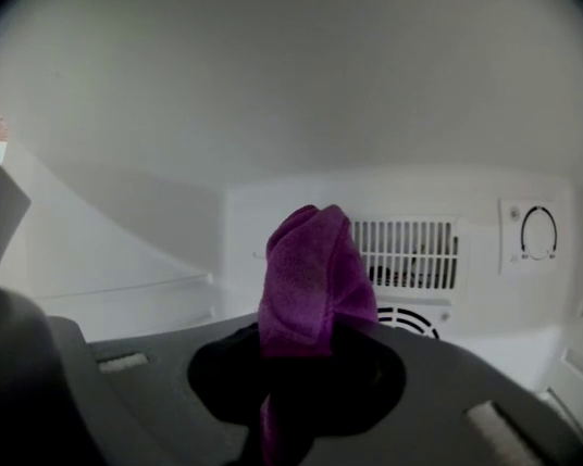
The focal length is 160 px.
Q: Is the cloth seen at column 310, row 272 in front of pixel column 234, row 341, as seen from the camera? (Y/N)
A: N.
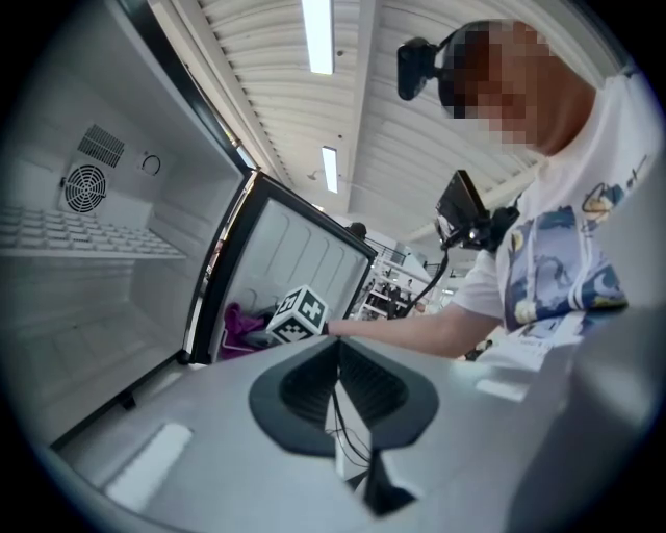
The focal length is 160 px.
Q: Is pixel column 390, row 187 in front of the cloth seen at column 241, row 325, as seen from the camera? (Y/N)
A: N.
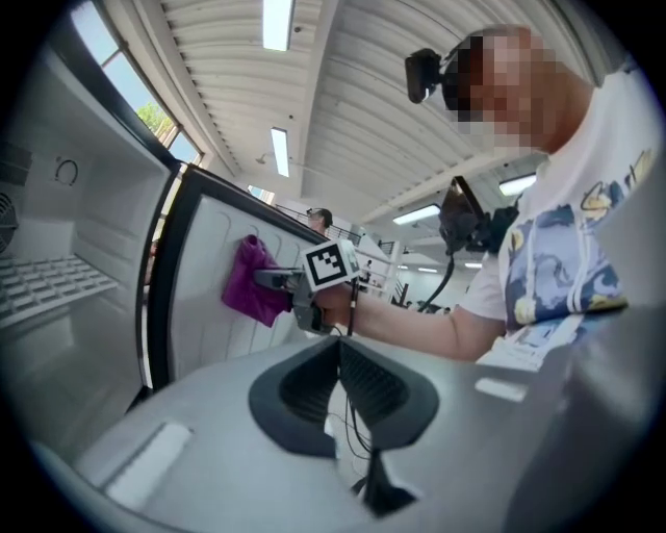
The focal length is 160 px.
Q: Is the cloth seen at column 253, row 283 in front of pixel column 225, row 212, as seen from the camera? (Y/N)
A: N.
